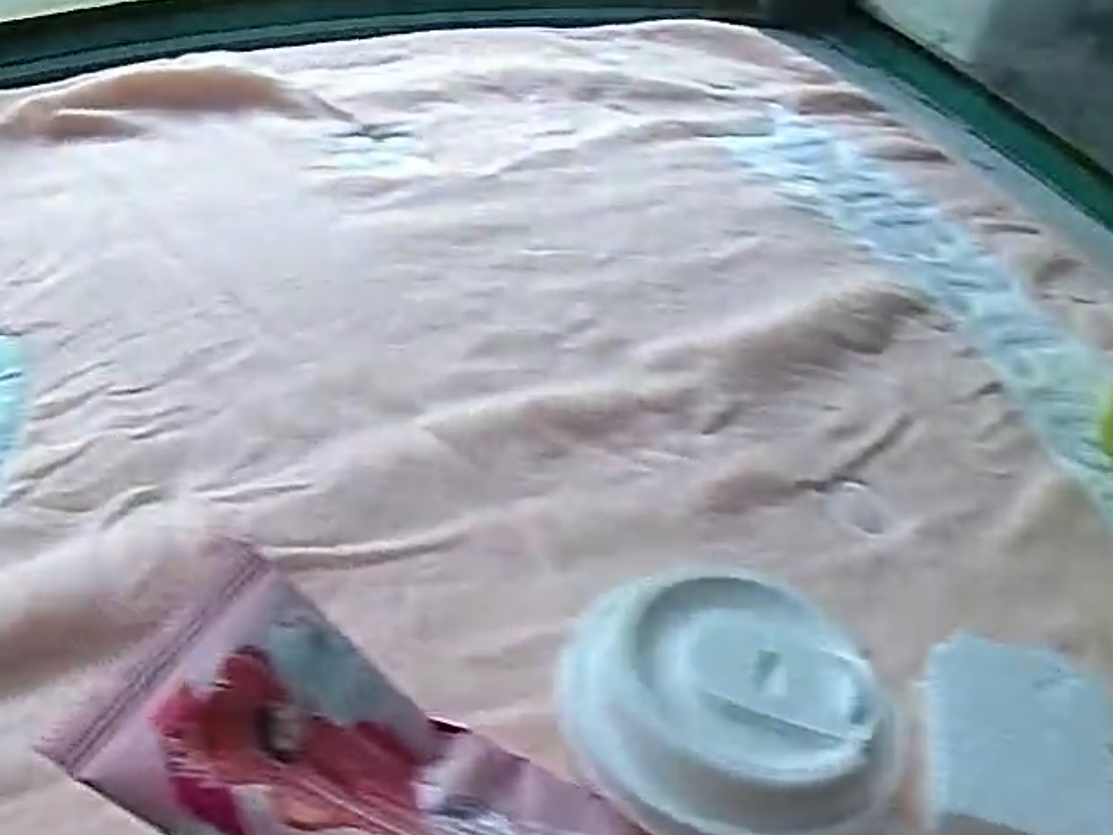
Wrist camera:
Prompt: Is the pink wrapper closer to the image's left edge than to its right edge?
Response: yes

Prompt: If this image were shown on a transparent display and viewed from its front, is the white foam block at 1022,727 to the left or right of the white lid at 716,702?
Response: right

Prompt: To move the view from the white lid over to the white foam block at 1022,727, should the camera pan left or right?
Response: right

